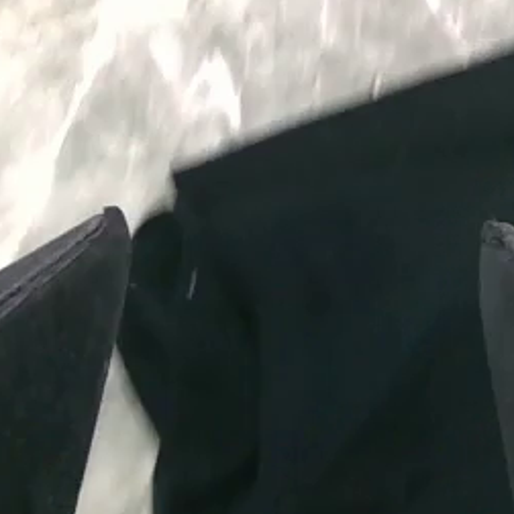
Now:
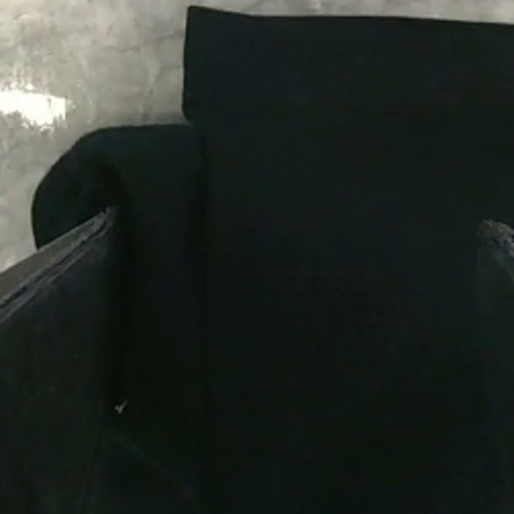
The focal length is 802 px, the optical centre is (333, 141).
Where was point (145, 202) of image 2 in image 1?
[179, 296]
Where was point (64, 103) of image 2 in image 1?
hidden
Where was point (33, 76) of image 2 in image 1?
hidden
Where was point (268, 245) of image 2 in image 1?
[263, 307]
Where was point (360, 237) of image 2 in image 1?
[321, 289]
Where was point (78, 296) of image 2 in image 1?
on the gripper
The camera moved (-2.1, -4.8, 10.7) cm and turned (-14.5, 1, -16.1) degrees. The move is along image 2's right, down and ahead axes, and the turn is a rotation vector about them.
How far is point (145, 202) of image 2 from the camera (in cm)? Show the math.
Match in image 1: (179, 296)
Lens distortion: small
Corrected for the turn = (179, 296) rotated by (14.5, -1, 16.1) degrees = (158, 44)
Parallax in y = 44 - 202 = -158 px
Pixels from centre = 44 - 141 = -97 px
Depth = (focal length * move down - pixels from centre * move ahead) / parallax = (802 * (-4.8) - (-97) * 10.7) / (-158) = (-3849.6 - (-1037.9)) / (-158) = -2811.7 / (-158) = 17.8 cm
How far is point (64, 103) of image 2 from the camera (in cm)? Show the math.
Match in image 1: hidden, so can't triangulate
Estimated depth ≈ 17.8 cm
